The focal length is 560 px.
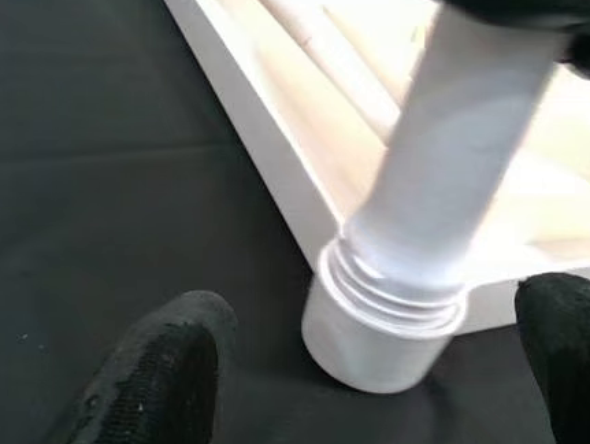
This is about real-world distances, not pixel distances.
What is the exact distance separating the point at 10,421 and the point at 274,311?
0.341 ft

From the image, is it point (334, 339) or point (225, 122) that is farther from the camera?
point (225, 122)

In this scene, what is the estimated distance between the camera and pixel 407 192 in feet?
0.579

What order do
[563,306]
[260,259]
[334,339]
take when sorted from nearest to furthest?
[563,306] < [334,339] < [260,259]

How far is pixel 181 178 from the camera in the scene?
301 mm

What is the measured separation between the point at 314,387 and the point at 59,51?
29.1 cm

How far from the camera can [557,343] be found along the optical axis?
81mm

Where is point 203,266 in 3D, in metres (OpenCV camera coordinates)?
(-0.041, 0.020, 0.253)

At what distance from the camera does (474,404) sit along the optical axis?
0.227 m

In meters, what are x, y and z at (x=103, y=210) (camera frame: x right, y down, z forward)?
(-0.089, -0.005, 0.269)

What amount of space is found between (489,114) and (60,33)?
343 millimetres

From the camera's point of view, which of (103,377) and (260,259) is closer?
(103,377)

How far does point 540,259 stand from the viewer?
0.328 m

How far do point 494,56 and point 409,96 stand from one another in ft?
0.104

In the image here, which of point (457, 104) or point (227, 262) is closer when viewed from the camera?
point (457, 104)

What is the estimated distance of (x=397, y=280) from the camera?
7.43 inches

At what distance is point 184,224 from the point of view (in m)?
0.273

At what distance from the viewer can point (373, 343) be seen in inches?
7.85

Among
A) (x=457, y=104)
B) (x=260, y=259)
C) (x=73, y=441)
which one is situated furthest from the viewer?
(x=260, y=259)

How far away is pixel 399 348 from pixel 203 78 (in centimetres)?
26.2

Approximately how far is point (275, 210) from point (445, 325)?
0.124m

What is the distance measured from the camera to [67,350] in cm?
20.4

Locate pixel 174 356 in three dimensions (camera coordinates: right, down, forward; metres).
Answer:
(-0.016, 0.018, 0.075)
